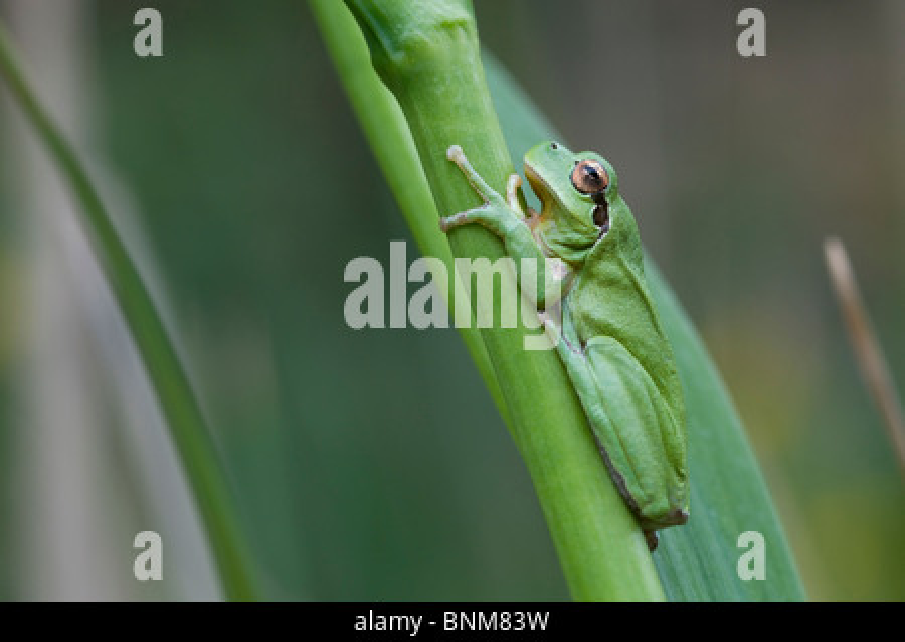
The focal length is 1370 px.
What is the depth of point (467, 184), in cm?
11.3
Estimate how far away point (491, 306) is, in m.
0.116
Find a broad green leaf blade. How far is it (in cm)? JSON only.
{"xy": [706, 435], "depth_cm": 15.0}
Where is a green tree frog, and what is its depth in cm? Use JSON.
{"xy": [598, 318], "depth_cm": 15.2}
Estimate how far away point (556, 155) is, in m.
0.158
